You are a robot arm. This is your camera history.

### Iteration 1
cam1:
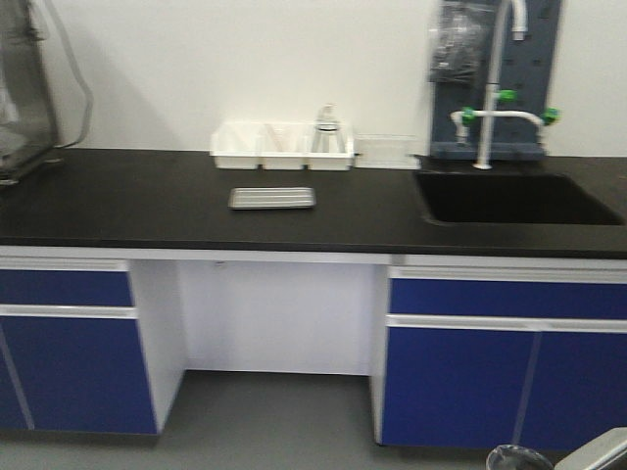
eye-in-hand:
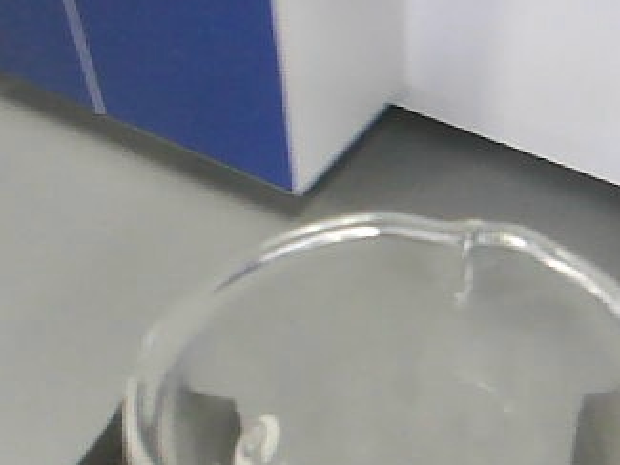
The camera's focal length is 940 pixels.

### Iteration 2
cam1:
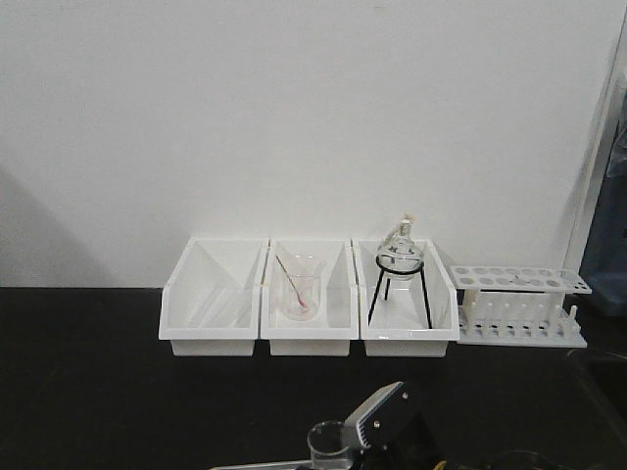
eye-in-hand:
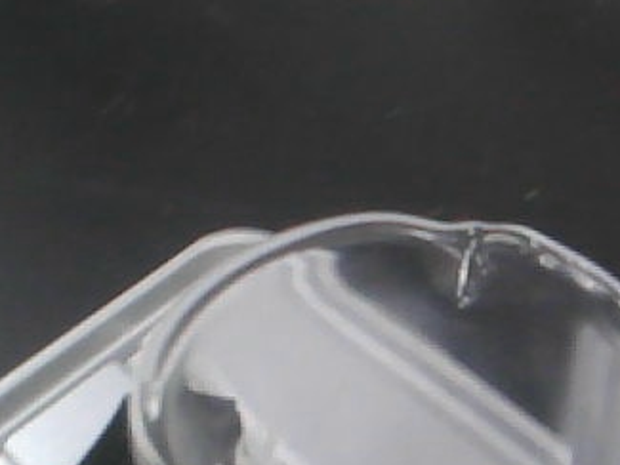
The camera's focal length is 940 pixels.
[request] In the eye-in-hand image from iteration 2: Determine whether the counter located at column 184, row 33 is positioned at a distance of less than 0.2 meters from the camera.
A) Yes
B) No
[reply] B) No
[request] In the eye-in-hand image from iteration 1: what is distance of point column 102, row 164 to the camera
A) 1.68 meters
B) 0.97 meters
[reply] A) 1.68 meters
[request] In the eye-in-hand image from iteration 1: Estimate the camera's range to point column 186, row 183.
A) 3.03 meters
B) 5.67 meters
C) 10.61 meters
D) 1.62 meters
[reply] D) 1.62 meters
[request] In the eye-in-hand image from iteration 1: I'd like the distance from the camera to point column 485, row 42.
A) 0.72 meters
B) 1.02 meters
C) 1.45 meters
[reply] C) 1.45 meters
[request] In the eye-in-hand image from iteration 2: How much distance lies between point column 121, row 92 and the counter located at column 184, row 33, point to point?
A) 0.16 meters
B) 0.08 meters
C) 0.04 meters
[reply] C) 0.04 meters
